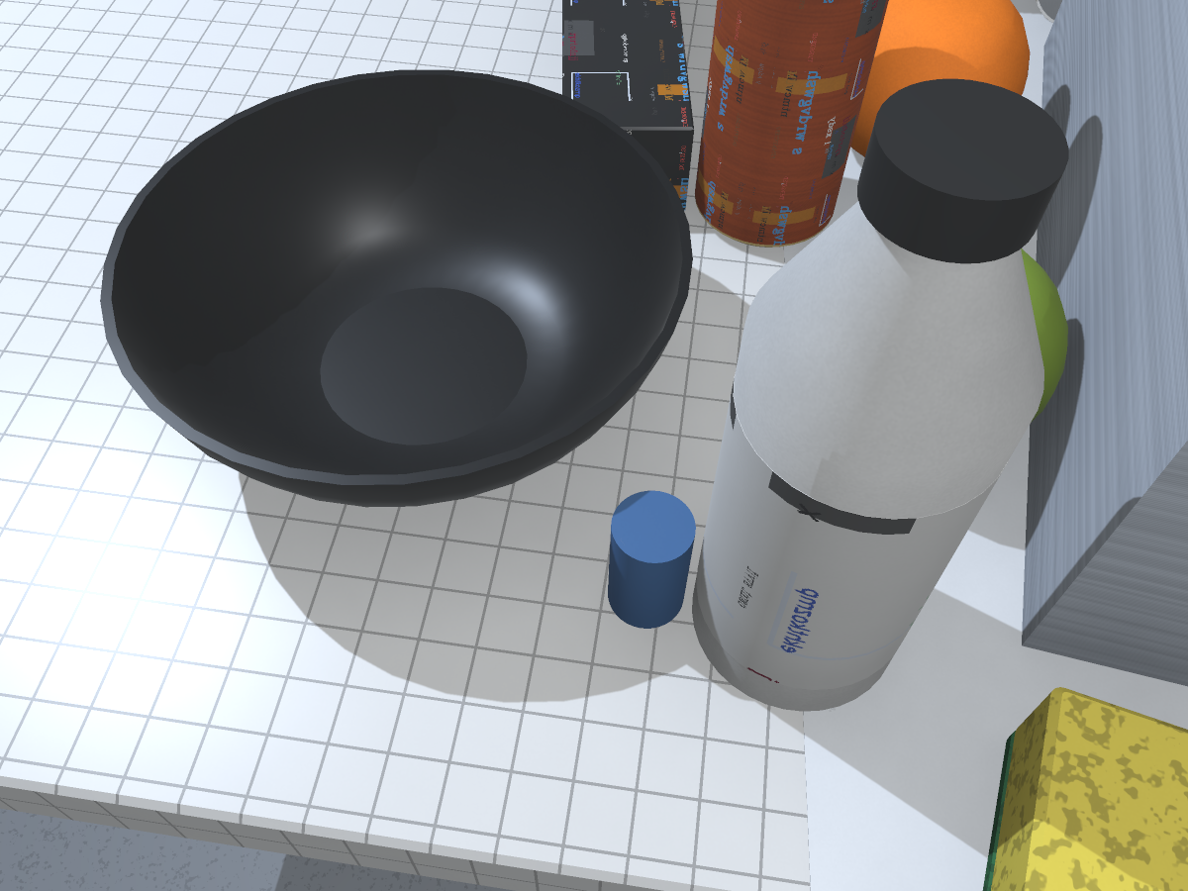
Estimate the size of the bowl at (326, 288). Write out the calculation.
True size ≈ 16.5 cm
Edge pixels: (101, 288), (688, 288)
Size in pixels = 688 − 101 = 587 px
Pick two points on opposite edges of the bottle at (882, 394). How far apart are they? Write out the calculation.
True size ≈ 5.6 cm
Edge pixels: (748, 317), (1005, 465)
Size in pixels = √((1005 − 748)² + (465 − 317)²) = 297 px
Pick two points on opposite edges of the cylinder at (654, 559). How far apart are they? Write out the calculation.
True size ≈ 2.1 cm
Edge pixels: (610, 557), (689, 562)
Size in pixels = √((689 − 610)² + (562 − 557)²) = 79 px
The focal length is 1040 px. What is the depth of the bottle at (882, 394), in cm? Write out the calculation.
Distance = focal length × true size ÷ size in pixels = 1040 × 5.6 ÷ 297 = 19.6 cm
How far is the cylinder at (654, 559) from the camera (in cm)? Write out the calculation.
Distance = focal length × true size ÷ size in pixels = 1040 × 2.1 ÷ 79 = 27.6 cm
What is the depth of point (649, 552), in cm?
26.7
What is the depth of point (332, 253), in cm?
36.5
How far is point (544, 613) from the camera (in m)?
0.299
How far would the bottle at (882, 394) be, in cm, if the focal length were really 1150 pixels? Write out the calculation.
Distance = focal length × true size ÷ size in pixels = 1150 × 5.6 ÷ 297 = 21.7 cm
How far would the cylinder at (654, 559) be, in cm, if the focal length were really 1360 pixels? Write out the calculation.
Distance = focal length × true size ÷ size in pixels = 1360 × 2.1 ÷ 79 = 36.2 cm
